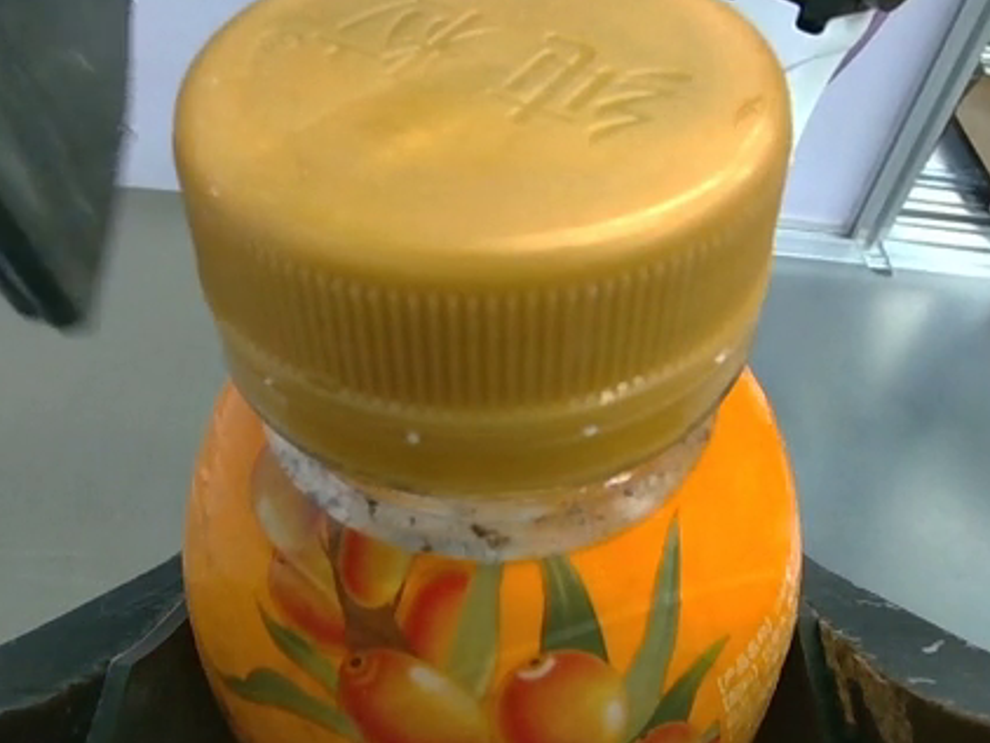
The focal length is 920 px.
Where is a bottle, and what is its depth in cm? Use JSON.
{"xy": [493, 523], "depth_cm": 6.9}
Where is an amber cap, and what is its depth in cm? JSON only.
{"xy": [484, 167], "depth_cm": 5.4}
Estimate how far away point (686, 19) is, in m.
0.06
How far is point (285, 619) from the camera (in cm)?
7.9
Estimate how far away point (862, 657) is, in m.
0.08
